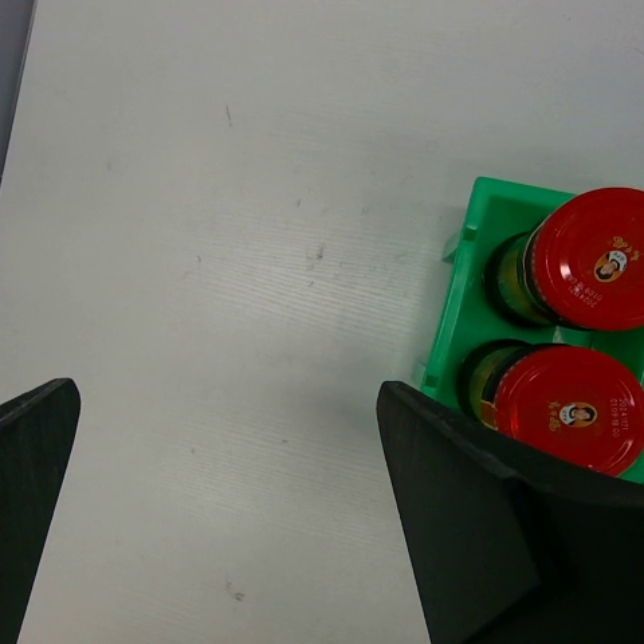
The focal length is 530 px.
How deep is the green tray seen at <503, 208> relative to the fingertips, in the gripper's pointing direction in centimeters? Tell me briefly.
16.9cm.
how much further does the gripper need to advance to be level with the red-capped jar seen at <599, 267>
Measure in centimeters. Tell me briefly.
Close to 9.1cm.
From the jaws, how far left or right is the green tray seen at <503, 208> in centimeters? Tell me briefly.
It's 15.5cm to the right.
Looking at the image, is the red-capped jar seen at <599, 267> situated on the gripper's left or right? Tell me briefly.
Right, judging by the image.
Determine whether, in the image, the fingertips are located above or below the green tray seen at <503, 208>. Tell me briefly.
The fingertips appear below the green tray seen at <503, 208> in the image.
